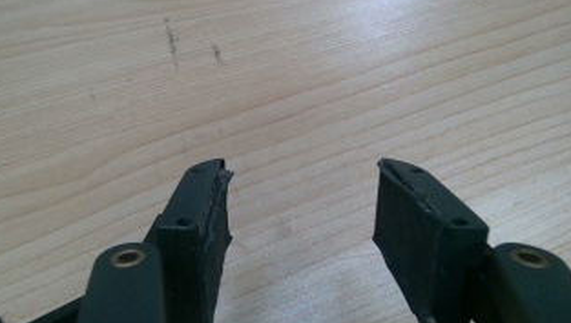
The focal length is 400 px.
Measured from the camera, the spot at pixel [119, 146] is 0.169 meters away.
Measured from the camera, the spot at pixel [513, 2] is 0.214 meters away.
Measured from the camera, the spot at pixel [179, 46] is 0.203 meters away.
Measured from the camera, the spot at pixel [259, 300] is 0.131 meters away.
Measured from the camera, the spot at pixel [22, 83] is 0.192 meters away.
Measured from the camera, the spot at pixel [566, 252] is 0.139 meters away.
